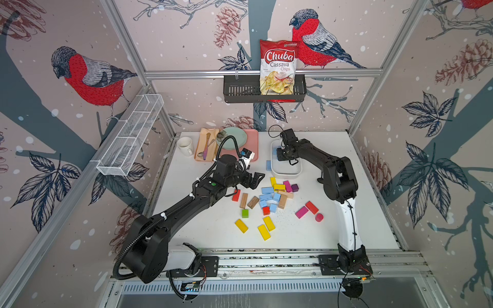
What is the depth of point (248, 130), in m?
1.23
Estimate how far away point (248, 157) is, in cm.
72.2
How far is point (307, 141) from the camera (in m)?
0.80
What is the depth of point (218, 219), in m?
0.87
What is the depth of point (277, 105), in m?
1.13
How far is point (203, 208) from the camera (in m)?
0.56
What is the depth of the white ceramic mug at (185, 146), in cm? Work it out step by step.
Opposite edges: (183, 136), (187, 156)
Real size ≈ 11.7 cm
Size in the image = sqrt((187 - 183)^2 + (156 - 136)^2) = 20 px
Focal length ≈ 190 px
Distance from the camera = focal length * real size / size in the image = 190 * 11.7 / 20 = 111.2 cm
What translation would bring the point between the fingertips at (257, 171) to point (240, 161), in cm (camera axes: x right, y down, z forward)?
-6.4, -5.2, -11.6
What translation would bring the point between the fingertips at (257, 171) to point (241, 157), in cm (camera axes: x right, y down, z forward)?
-6.1, -6.8, -12.1
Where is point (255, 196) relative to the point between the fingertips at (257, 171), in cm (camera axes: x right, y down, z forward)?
-0.7, 14.1, 11.4
